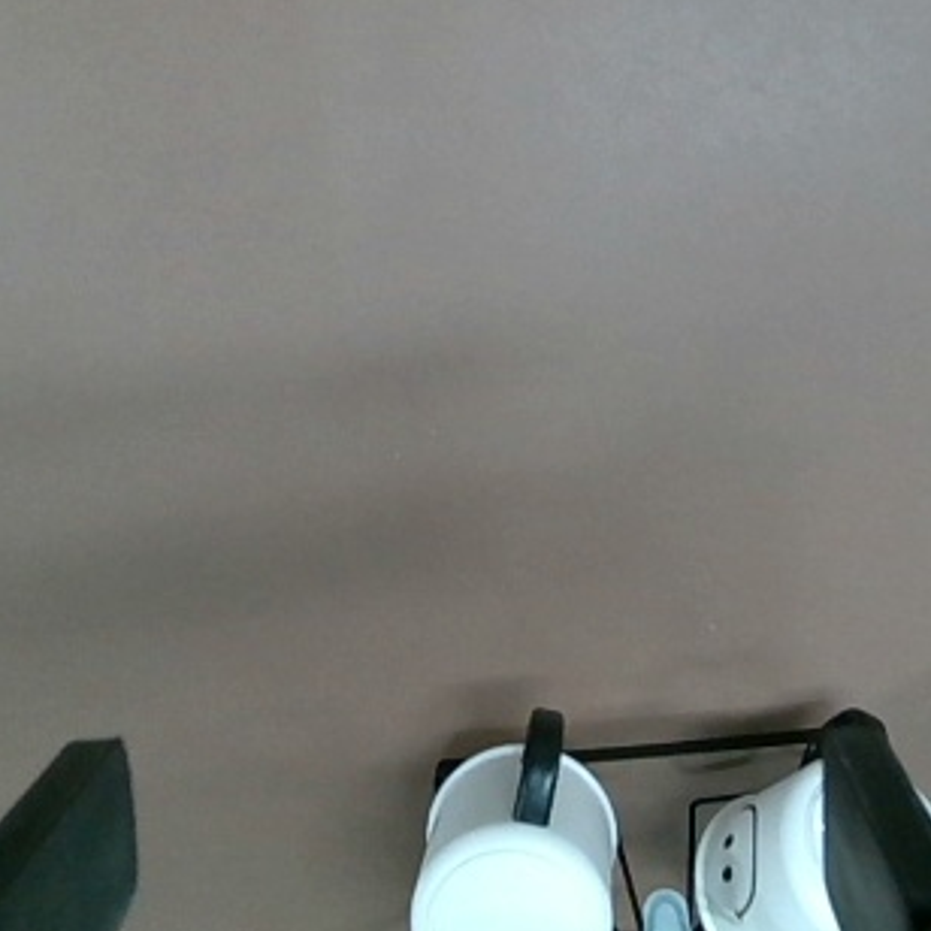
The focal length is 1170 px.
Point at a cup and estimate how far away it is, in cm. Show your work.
Location: (512, 884)
Opposite edges: (426, 862), (613, 869)
Apparent span = sqrt((613 - 426)^2 + (869 - 862)^2) = 187 px
Physical span ≈ 8.1 cm
Depth = focal length * physical span / apparent span = 1170 * 8.1 / 187 = 50.7 cm
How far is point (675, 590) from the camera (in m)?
0.620
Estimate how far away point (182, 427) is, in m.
0.613
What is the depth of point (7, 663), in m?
0.627
